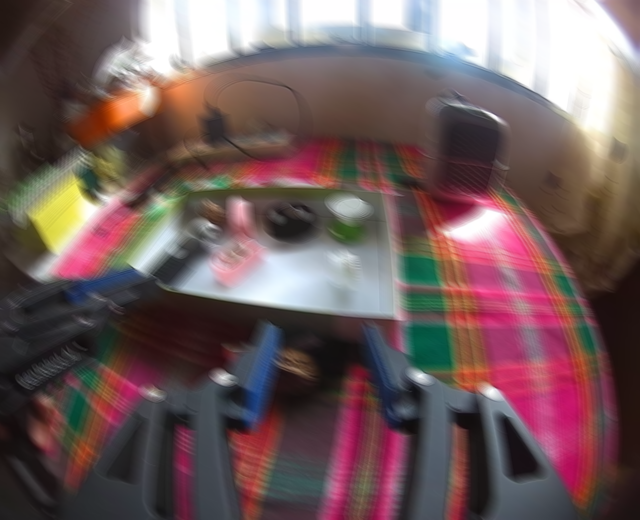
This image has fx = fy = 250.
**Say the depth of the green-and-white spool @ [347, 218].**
The camera is 21.0 centimeters from the green-and-white spool @ [347, 218].

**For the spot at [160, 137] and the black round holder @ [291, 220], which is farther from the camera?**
The spot at [160, 137] sits farther back.

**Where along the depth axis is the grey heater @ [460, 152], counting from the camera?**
Estimated at 23.4 centimeters.

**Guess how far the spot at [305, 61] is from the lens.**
It's about 36.8 centimeters away.

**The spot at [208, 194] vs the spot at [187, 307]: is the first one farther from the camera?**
yes

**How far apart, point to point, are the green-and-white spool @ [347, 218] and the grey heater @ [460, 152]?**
Estimated: 17.4 centimeters.

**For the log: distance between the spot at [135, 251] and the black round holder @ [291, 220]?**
16.2 centimeters or so.

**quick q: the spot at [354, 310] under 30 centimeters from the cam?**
yes

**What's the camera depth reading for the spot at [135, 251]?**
It's 19.6 centimeters away.

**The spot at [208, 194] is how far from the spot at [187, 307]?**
Around 15.5 centimeters.

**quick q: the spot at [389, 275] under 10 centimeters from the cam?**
no

